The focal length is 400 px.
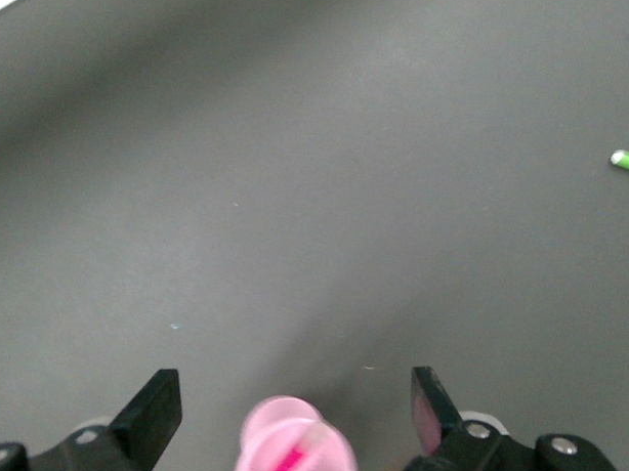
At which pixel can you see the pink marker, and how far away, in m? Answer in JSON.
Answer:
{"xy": [288, 465], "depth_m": 0.320}

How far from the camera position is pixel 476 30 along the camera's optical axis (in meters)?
0.532

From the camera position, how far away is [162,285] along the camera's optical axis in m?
0.404

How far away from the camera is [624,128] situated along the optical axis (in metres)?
0.546

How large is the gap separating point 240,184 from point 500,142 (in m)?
0.333

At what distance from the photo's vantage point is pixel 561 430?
45.1 cm

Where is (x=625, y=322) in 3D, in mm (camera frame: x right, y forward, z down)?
(396, 492, 110)

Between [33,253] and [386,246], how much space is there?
0.363 m

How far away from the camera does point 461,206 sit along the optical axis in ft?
1.573

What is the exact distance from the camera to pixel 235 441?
1.276ft

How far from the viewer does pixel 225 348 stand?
15.89 inches

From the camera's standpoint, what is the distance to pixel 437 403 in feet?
0.389

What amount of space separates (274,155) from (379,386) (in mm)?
280

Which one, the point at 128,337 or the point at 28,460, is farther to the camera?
the point at 128,337

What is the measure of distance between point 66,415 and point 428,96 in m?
0.525

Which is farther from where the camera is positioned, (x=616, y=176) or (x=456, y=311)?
(x=616, y=176)

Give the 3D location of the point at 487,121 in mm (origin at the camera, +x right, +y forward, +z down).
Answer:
(222, 508, -147)

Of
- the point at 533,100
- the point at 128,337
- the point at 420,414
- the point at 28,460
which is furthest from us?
the point at 533,100
